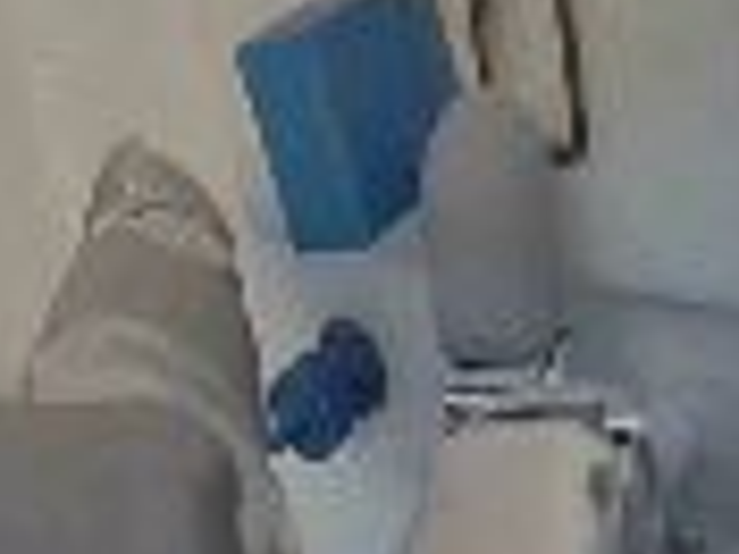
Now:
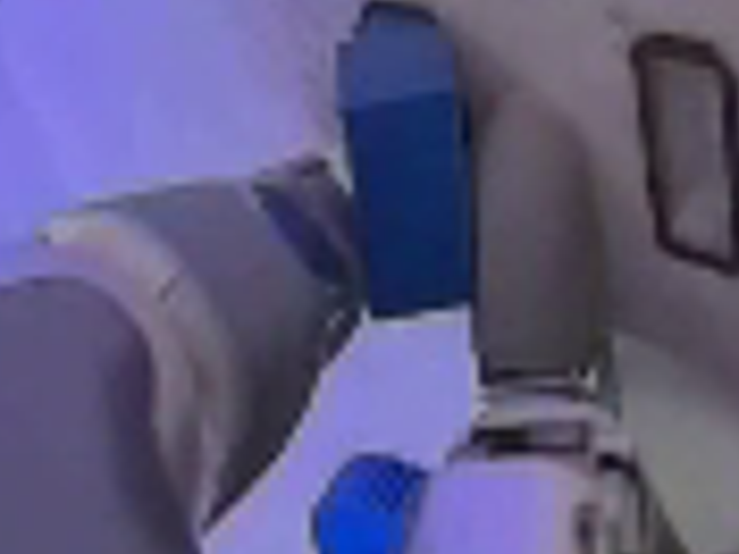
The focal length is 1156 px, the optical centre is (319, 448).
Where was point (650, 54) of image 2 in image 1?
out of view
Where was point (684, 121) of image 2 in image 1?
out of view
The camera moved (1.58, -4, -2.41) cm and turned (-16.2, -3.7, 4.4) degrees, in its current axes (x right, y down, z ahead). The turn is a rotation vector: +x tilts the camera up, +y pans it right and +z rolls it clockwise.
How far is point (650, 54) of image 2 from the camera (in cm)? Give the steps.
In image 1: out of view, so can't triangulate
Depth ≈ 11.1 cm
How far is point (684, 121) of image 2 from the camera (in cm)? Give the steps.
In image 1: out of view, so can't triangulate
Depth ≈ 11.3 cm
